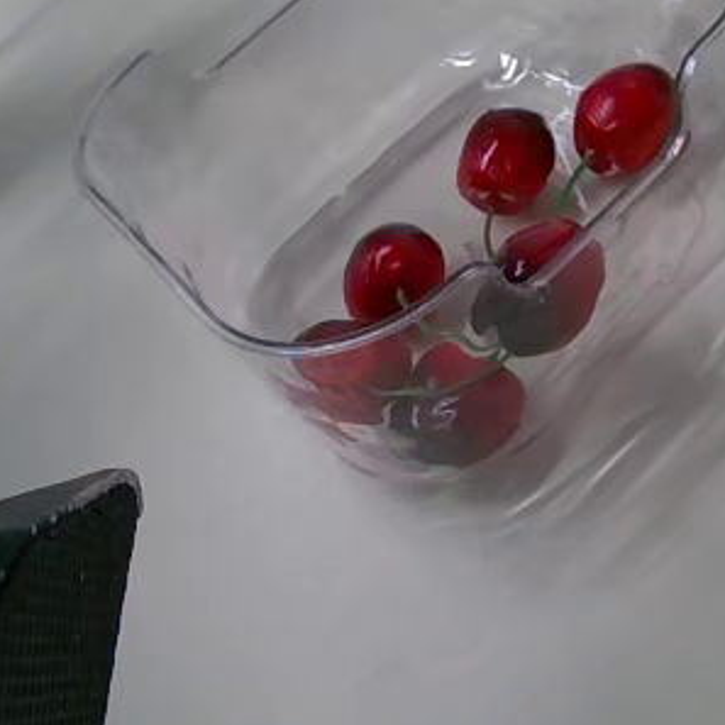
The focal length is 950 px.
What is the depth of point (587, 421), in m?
0.242
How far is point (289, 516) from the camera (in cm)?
26.6
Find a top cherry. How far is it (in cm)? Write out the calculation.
Position in the image: (621, 128)
Edges: (574, 119), (672, 119)
Apparent size = 672 − 574 = 98 px
Physical size ≈ 2.7 cm
Depth = focal length × physical size / apparent size = 950 × 2.7 / 98 = 26.2 cm
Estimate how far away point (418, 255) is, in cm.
26.2
